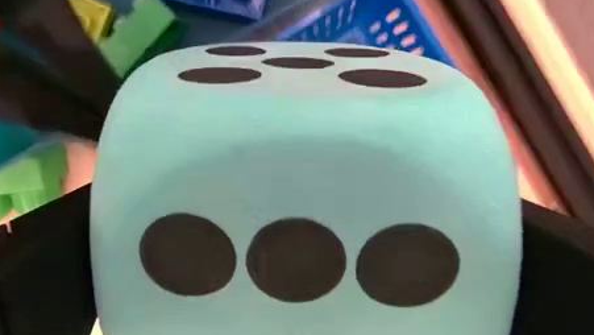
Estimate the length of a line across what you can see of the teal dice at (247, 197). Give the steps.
True span ≈ 7.3 cm
Opposite edges: (91, 197), (519, 197)
Span in the image = 519 - 91 = 428 px
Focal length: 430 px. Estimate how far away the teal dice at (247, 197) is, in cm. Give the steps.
Depth = focal length · true span / span in the image = 430 · 7.3 / 428 = 7.3 cm
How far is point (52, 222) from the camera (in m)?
0.076
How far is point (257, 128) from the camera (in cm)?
7.1
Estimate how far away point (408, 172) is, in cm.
6.8
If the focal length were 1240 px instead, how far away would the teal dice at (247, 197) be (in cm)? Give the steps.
Depth = focal length · true span / span in the image = 1240 · 7.3 / 428 = 21.1 cm
